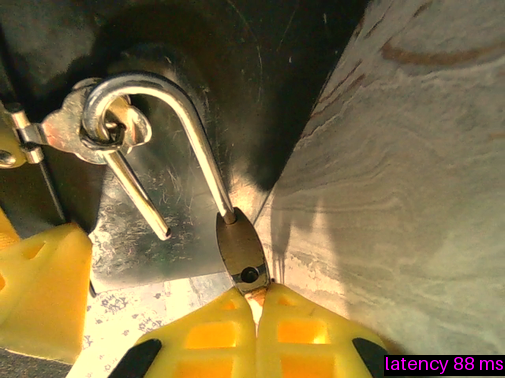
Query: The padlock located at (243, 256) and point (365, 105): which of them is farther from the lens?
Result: the padlock located at (243, 256)
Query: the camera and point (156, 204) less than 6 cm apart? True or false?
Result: false
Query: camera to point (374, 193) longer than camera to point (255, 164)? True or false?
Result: false
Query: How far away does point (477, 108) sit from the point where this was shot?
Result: roughly 4.8 cm
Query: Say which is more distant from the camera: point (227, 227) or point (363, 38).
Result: point (227, 227)
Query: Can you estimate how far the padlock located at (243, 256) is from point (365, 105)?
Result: roughly 5.5 cm
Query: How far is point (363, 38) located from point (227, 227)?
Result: roughly 6.6 cm
